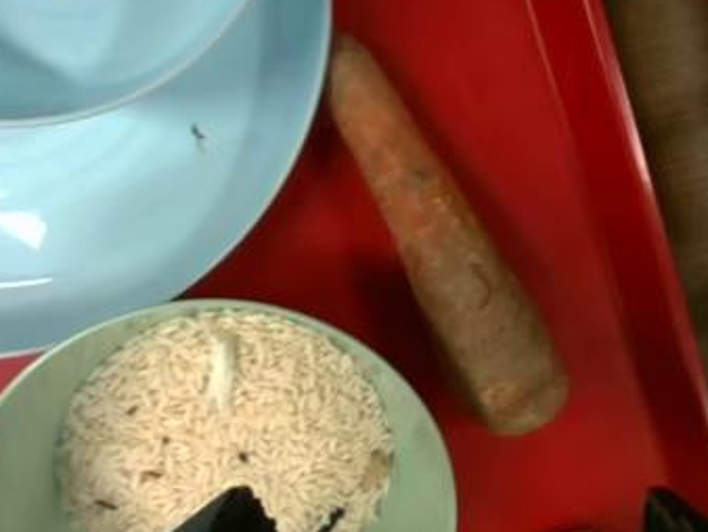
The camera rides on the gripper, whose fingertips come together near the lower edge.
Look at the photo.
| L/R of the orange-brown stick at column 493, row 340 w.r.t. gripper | right |
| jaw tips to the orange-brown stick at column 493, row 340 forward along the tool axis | 0.09 m |
